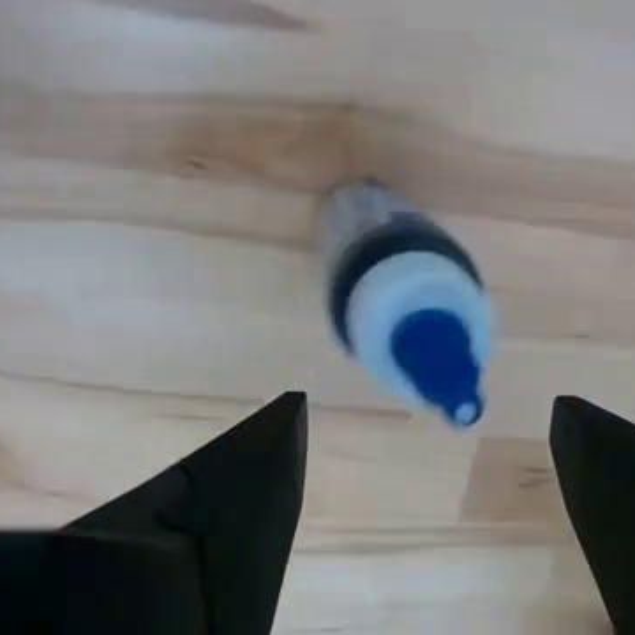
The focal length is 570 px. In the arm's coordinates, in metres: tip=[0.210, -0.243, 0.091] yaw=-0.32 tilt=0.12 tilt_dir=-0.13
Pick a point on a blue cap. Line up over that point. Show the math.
Blue cap: at (411, 323)
Where the gripper would land: (373, 274)
Offset right in the image ≈ -0.005 m (measured parallel to the ground, though from here the point appears right of the landing spot)
Offset up in the image ≈ 0.017 m (measured parallel to the ground, though from here the point appears below the landing spot)
Image right, in the arm's axes = (cos(yaw), sin(yaw)) = (cos(-0.32), sin(-0.32)) = (0.949, -0.315)
Image up, in the arm's axes = (-sin(yaw), cos(yaw)) = (0.315, 0.949)
Move = offset right · image right + offset up · image up = -0.005 · (0.949, -0.315) + 0.017 · (0.315, 0.949) = (0.001, 0.018) m
New position = tip + move = (0.210, -0.243) + (0.001, 0.018) = (0.211, -0.225) m
Length of the move = √(0.001² + 0.018²) = 0.018 m
Lined up already (within 0.02 m)? 0.018 < 0.02, so yes
